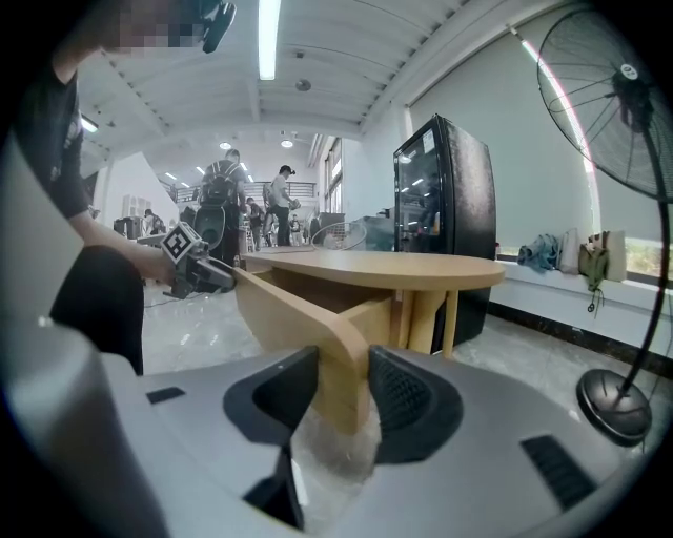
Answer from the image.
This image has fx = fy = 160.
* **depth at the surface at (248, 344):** 27.6 inches
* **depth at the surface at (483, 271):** 6.1 inches
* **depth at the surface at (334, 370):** 3.9 inches
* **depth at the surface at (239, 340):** 28.3 inches
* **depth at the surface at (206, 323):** 33.6 inches
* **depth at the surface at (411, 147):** 25.8 inches
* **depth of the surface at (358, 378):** 3.5 inches
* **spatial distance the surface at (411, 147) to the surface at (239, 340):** 53.5 inches
